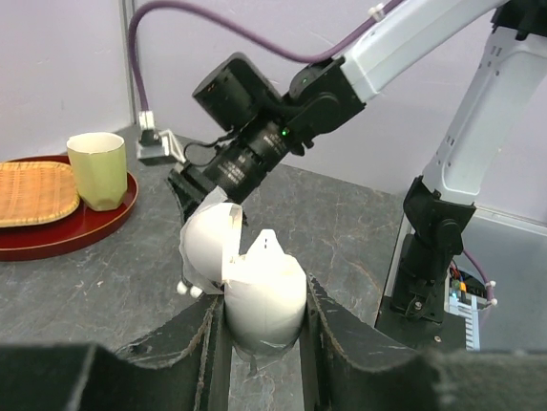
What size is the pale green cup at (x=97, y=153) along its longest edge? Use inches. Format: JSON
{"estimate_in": 4.9}
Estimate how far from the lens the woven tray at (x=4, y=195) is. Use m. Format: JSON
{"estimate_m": 0.608}
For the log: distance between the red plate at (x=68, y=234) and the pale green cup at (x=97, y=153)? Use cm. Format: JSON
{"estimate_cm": 13.1}
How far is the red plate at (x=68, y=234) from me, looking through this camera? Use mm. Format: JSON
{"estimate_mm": 561}
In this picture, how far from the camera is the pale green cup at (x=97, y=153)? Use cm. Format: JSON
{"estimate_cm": 54.9}
